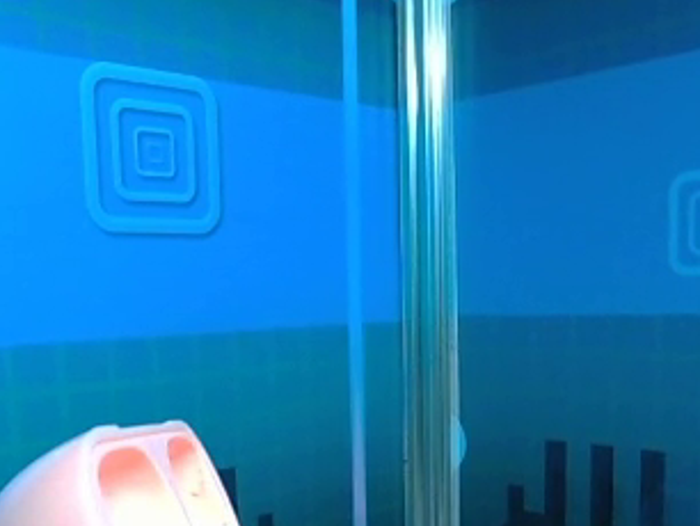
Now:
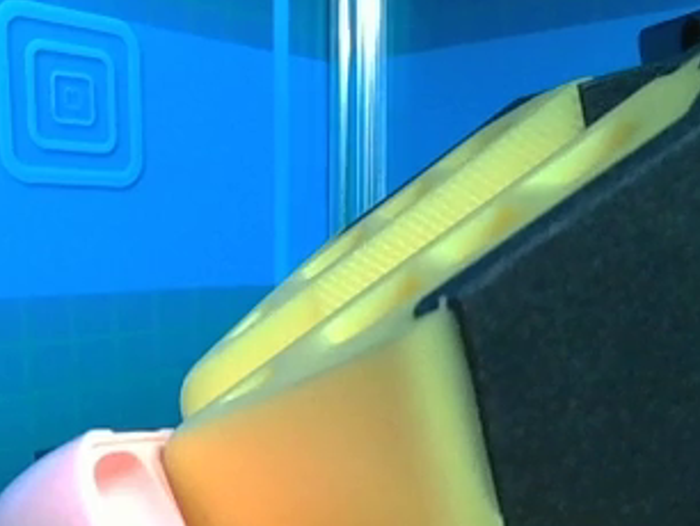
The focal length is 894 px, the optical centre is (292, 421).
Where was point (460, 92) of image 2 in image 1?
[528, 131]
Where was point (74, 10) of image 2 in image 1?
[155, 70]
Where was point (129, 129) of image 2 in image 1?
[207, 179]
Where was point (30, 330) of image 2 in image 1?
[116, 372]
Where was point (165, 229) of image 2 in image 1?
[243, 273]
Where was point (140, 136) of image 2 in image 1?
[218, 185]
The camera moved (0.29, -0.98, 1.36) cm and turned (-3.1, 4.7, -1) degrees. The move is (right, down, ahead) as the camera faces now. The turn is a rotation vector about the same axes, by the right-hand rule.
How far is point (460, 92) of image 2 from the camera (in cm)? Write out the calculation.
In image 1: (528, 131)
Lens distortion: small
Without the rotation = (528, 131) rotated by (3.1, -4.7, 1) degrees = (460, 86)
Shift in y = 86 - 92 = -6 px, too small to triangulate
Estimated depth: about 72.9 cm
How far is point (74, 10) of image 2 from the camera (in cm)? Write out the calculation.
In image 1: (155, 70)
Lens distortion: small
Without the rotation = (155, 70) rotated by (3.1, -4.7, 1) degrees = (82, 4)
Shift in x = 82 - 74 = 8 px, too small to triangulate
Estimated depth: about 59.6 cm
